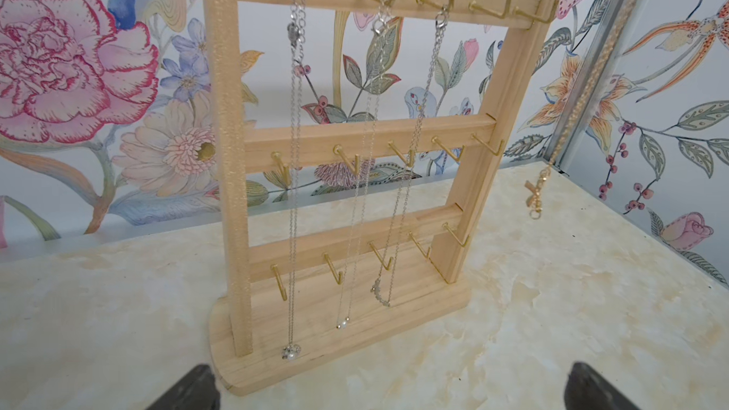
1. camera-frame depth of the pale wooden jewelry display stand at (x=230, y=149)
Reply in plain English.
The distance from the camera to the pale wooden jewelry display stand at (x=230, y=149) is 7.6 inches.
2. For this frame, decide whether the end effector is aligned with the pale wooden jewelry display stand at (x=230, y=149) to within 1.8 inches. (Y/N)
N
